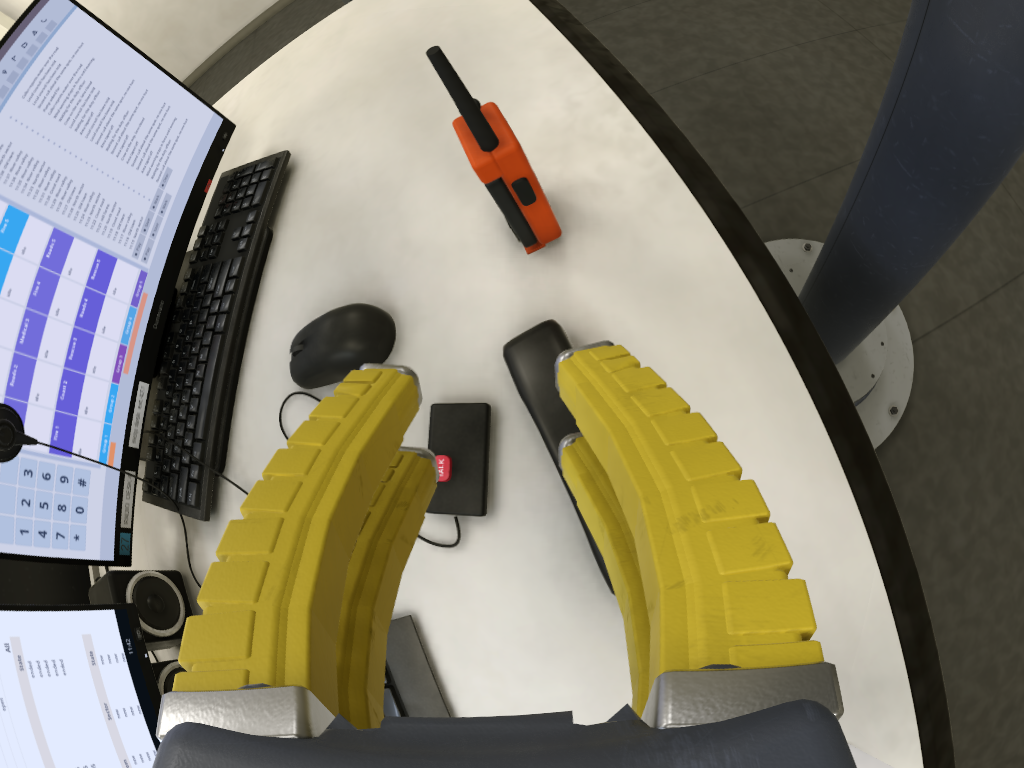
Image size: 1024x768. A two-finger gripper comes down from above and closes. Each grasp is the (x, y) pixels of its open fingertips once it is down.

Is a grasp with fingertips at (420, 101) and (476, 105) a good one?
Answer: Yes

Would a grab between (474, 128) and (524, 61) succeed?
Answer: No

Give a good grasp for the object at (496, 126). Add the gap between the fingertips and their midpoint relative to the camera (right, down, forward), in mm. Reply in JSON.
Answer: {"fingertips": [[400, 82], [503, 76]], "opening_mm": 72, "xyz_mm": [-36, -175, 237]}

